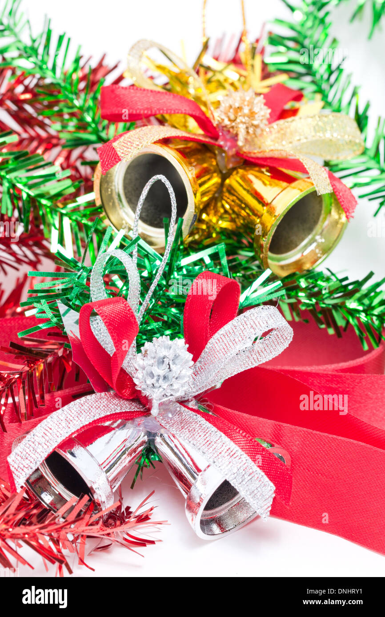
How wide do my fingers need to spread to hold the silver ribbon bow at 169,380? 8.4 cm
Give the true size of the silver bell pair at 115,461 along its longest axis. 6.1 cm
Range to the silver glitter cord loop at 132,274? 19.1 cm
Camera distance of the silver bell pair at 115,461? 18.6 cm
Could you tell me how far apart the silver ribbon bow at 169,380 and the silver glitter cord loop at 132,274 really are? 2.8 cm
